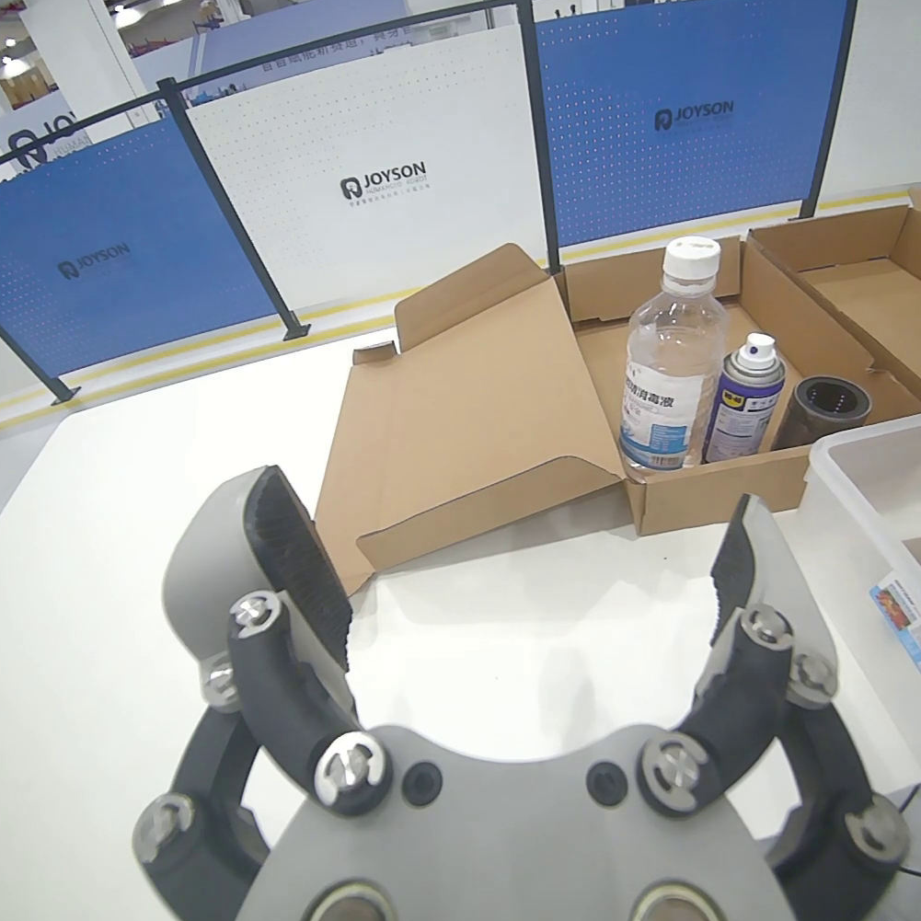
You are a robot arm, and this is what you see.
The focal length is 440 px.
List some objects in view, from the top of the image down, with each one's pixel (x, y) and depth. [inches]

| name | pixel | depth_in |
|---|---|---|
| clear plastic bottle | [676, 339] | 10.6 |
| blue spray can | [751, 384] | 11.7 |
| black cylinder | [818, 407] | 12.6 |

